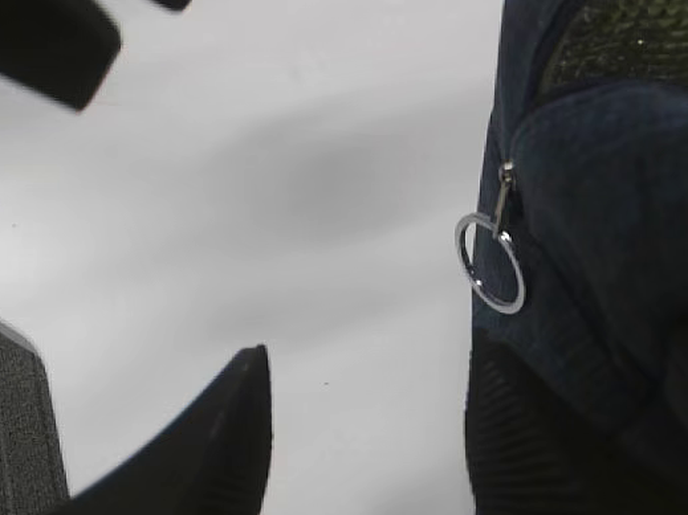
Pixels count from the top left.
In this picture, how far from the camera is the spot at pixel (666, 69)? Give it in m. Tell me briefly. Maybe 0.156 m.
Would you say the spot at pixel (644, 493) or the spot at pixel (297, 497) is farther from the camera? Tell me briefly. It's the spot at pixel (297, 497).
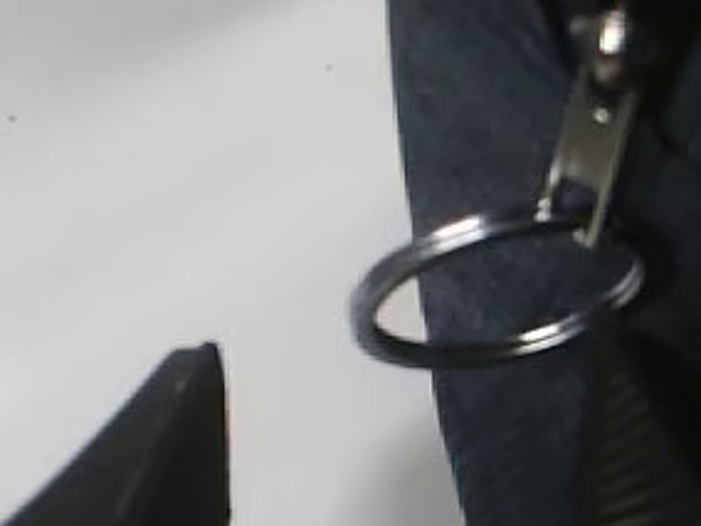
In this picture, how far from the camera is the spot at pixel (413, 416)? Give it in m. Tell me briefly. Maybe 0.189 m.
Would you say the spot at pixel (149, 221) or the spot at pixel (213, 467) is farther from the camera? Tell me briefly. It's the spot at pixel (149, 221).
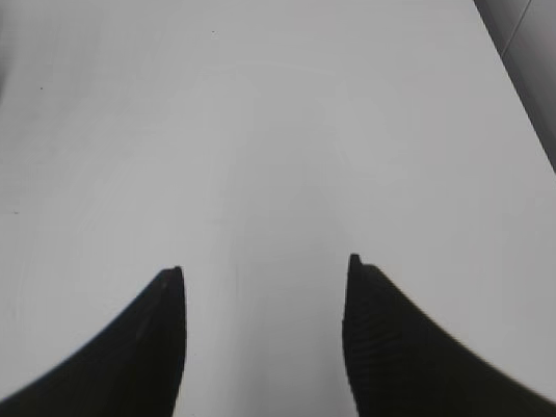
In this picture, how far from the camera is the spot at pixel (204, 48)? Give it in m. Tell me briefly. Maybe 0.495 m.
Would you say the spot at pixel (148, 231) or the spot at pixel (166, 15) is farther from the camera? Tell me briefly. It's the spot at pixel (166, 15).
